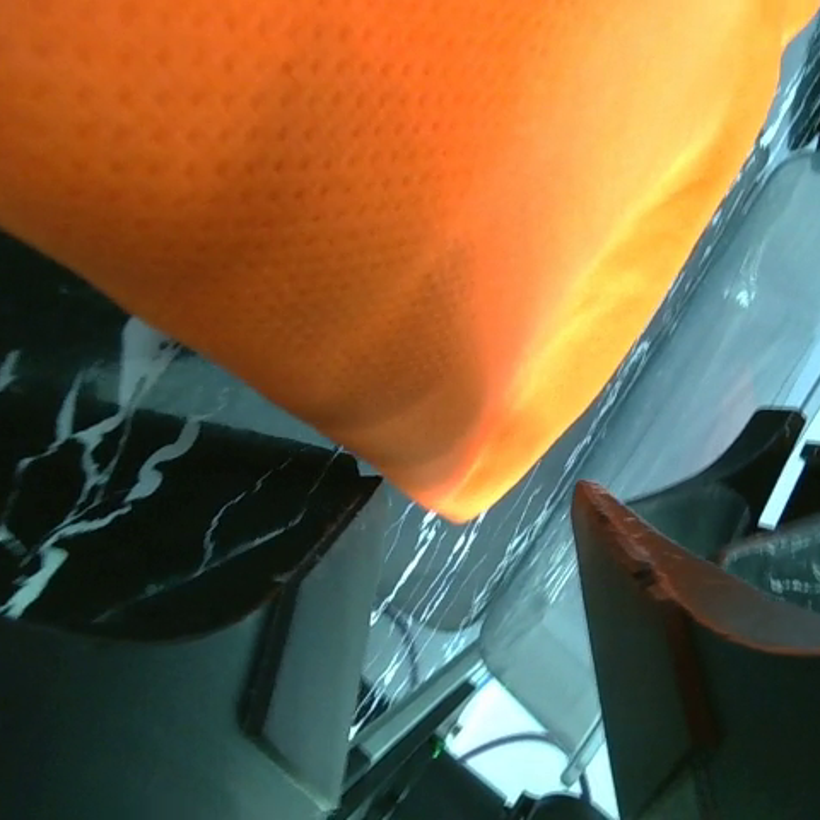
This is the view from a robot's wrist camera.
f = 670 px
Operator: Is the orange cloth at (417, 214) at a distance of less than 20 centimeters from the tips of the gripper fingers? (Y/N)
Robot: Y
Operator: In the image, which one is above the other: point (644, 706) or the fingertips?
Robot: the fingertips
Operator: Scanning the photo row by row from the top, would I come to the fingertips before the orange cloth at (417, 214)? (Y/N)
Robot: N
